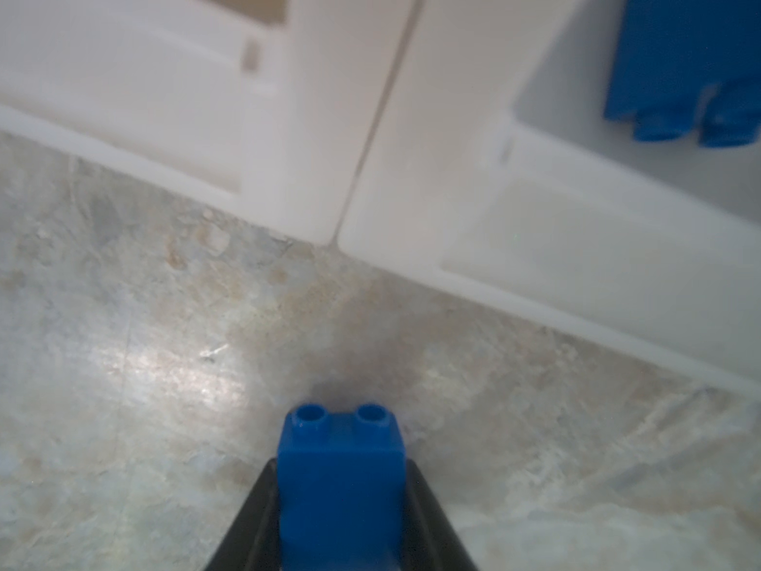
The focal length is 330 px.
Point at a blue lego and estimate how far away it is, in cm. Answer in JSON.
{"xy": [341, 452], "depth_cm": 7.8}
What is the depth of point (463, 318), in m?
0.090
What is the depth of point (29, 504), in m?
0.099
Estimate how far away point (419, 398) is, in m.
0.094
